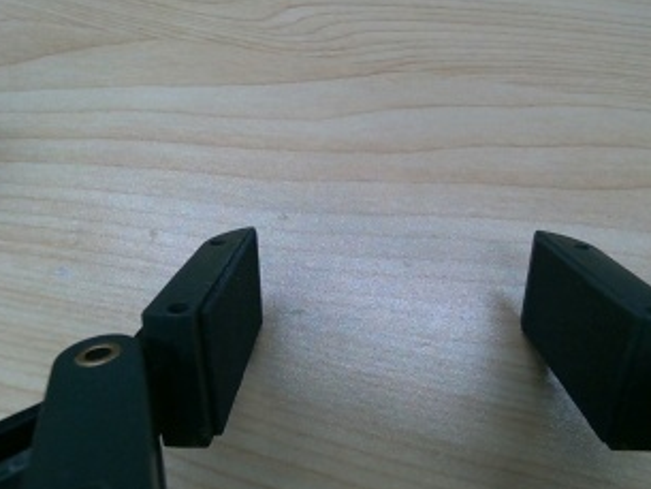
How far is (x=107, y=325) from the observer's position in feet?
0.36

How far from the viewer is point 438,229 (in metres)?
0.12

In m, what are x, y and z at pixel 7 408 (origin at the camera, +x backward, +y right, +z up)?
(-0.102, -0.067, -0.035)

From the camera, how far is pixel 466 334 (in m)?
0.10

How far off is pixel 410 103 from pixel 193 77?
69 mm

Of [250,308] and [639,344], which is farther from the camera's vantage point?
[250,308]

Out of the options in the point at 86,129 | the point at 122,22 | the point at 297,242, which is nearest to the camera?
the point at 297,242

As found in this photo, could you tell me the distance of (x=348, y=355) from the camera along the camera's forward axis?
104mm

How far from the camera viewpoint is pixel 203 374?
68 millimetres

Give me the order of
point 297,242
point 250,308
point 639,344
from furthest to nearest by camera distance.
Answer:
point 297,242
point 250,308
point 639,344

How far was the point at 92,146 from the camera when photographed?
137 millimetres

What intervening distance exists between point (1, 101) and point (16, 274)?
63mm

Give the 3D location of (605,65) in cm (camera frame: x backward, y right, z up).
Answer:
(-14.6, 9.2, 5.9)

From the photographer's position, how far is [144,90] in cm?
14.7

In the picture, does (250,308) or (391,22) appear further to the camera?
(391,22)

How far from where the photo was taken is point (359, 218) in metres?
0.12

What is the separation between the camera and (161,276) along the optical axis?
0.379ft

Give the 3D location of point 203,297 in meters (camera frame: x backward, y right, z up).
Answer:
(-0.069, -0.018, -0.008)

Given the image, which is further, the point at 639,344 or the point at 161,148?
the point at 161,148

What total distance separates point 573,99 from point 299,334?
4.36 inches

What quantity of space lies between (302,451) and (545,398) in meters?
0.05
